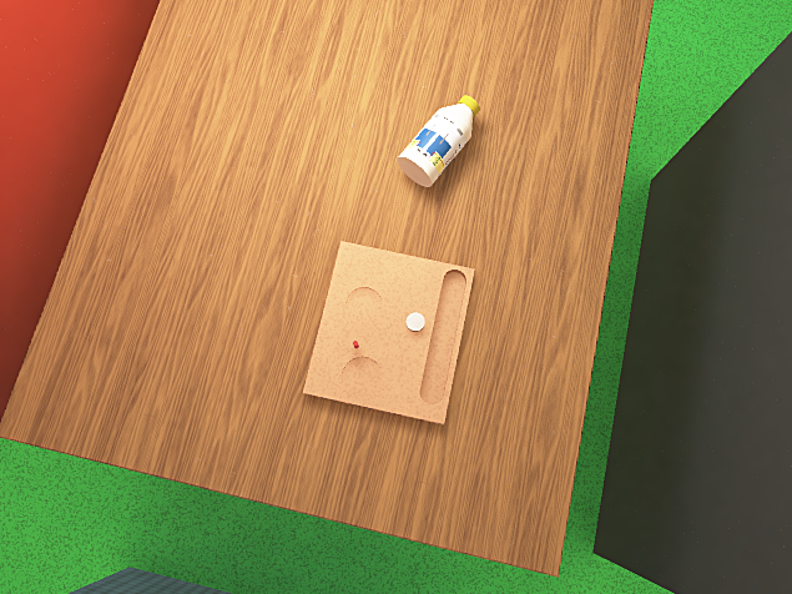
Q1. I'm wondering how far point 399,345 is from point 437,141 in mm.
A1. 267mm.

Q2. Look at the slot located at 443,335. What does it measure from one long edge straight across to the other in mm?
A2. 30mm.

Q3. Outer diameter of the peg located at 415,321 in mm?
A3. 24mm.

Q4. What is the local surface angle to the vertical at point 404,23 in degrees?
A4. 90°.

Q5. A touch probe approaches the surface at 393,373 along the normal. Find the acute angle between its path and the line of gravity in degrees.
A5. 0°.

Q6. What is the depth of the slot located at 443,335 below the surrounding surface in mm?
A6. 12mm.

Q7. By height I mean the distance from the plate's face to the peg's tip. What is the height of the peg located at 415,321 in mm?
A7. 7mm.

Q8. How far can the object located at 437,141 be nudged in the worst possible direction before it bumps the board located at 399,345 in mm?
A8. 98mm.

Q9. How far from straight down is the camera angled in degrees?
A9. 14°.

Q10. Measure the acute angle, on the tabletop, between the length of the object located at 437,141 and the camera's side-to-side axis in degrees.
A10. 52°.

